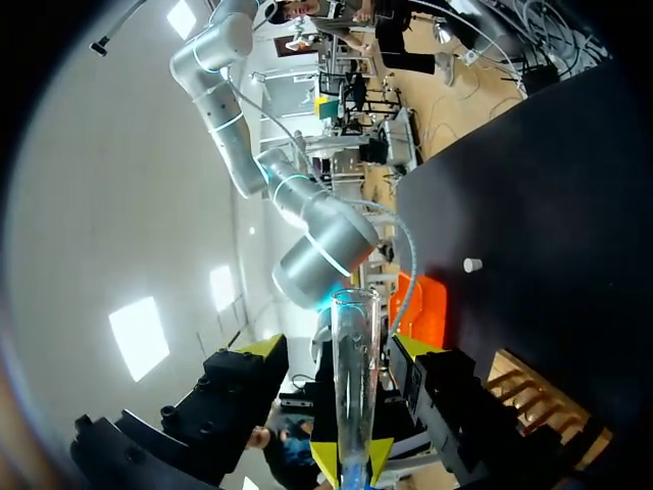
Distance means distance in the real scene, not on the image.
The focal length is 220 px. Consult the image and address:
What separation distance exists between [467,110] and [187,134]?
2.991 meters

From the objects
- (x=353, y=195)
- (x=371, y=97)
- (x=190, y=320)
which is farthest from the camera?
(x=353, y=195)

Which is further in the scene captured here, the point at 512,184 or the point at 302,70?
the point at 302,70

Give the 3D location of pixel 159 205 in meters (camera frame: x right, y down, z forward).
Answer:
(-1.805, -0.509, 1.619)

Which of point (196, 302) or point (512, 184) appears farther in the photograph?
point (196, 302)

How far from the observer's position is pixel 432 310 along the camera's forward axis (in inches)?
15.44

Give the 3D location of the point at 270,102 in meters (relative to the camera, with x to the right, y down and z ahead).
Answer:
(-1.732, -4.028, 4.472)

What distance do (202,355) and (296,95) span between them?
5.897 m

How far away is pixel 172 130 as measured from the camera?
1.641 m

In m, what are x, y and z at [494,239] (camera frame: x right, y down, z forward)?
(0.228, -0.023, 0.253)

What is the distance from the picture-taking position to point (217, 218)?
301.1 centimetres

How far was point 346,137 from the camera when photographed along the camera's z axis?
2157 millimetres

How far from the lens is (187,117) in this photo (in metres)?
1.858

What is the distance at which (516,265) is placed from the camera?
0.209m

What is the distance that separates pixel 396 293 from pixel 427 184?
0.277 m

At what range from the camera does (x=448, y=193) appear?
14.41 inches

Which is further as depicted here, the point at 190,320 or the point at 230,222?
the point at 230,222

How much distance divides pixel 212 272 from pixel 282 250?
2.526m

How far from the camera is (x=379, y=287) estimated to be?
3.613 m

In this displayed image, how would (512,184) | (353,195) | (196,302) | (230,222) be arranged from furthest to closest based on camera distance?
(353,195) > (230,222) > (196,302) > (512,184)

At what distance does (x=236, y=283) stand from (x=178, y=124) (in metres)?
2.757

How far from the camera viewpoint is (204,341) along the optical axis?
87.22 inches

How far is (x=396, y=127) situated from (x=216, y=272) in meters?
2.936
